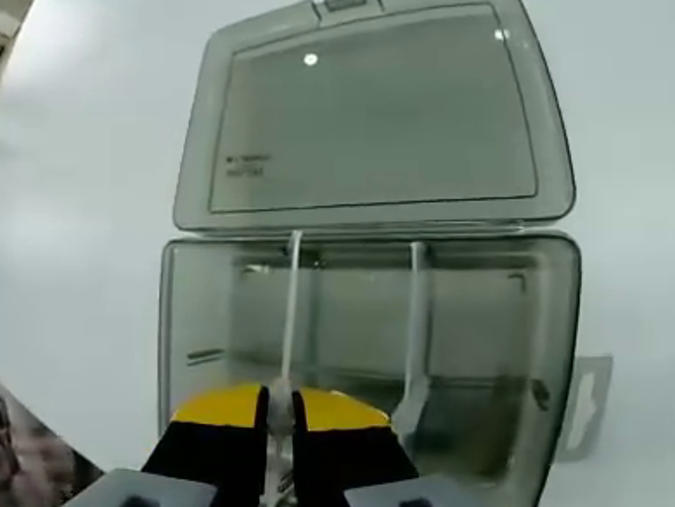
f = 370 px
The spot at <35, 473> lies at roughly 56 cm from the camera.
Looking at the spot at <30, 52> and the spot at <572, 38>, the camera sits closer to the spot at <572, 38>.
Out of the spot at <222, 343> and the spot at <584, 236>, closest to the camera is the spot at <584, 236>.
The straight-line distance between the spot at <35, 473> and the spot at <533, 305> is 108 cm.
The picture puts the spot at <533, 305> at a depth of 14 cm.
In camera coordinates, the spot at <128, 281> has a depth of 22 cm.
